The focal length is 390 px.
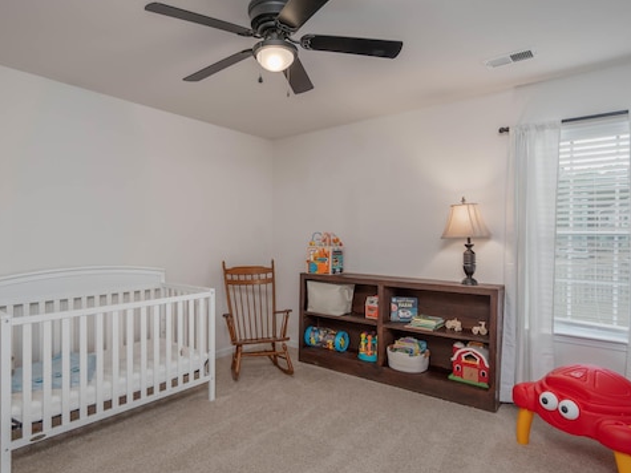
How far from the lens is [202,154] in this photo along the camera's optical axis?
147 inches

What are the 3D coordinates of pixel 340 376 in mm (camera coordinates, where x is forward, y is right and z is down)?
(3383, 212, 1227)

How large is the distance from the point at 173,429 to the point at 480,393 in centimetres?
211

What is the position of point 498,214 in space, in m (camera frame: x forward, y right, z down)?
(3.09, 1.42, -0.17)

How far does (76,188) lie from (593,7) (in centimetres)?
336

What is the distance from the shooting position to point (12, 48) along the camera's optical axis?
7.24ft

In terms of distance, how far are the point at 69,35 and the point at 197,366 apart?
2.26 metres

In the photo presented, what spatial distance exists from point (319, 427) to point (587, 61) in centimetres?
293

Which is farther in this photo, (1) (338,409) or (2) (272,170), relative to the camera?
(2) (272,170)

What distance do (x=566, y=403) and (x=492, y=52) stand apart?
2.05 metres

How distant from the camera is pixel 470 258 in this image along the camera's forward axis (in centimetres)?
302

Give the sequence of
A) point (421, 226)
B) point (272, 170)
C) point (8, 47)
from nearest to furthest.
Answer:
1. point (8, 47)
2. point (421, 226)
3. point (272, 170)

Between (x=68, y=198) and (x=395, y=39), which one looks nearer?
(x=395, y=39)

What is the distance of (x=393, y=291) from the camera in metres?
3.46

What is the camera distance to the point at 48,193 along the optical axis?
2.67 m

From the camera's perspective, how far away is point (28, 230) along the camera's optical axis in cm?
256

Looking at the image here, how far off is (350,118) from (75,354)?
3.04 m

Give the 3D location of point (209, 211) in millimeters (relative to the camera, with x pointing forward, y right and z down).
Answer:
(3804, -1073, -246)

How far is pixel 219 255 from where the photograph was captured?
3.90 meters

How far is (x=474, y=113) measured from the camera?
3.20 m

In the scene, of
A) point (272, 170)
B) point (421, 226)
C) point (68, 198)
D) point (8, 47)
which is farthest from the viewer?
point (272, 170)

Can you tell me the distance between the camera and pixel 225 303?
3959 millimetres
